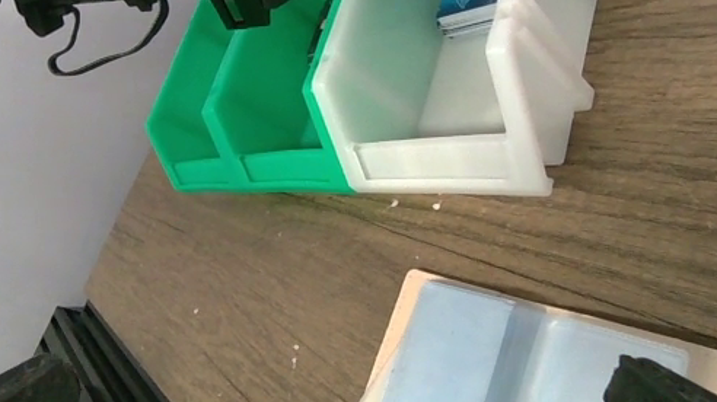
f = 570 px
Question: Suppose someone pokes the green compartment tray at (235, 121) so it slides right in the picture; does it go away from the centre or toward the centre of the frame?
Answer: toward the centre

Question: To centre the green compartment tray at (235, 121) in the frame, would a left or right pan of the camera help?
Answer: left

